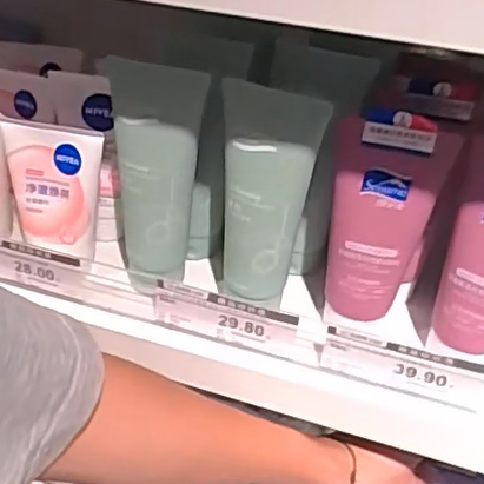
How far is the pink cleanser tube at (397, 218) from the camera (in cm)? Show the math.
Edges: (395, 120), (376, 320)
Actual size ≈ 12.6 cm
Size in the image = √((395 − 376)² + (320 − 120)²) = 201 px
Focal length ≈ 720 px
Distance from the camera = focal length × actual size ÷ size in the image = 720 × 12.6 ÷ 201 = 45.1 cm
